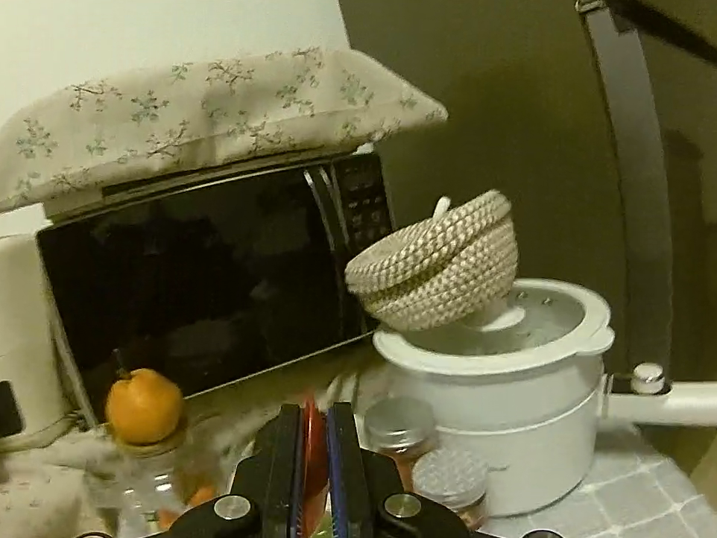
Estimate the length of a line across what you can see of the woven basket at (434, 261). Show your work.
True size ≈ 15.6 cm
Opposite edges: (361, 303), (514, 237)
Apparent size = sqrt((514 - 361)^2 + (303 - 237)^2) = 167 px
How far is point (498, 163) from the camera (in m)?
0.634
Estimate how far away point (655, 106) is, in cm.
37.5
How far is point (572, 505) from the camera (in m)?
0.368
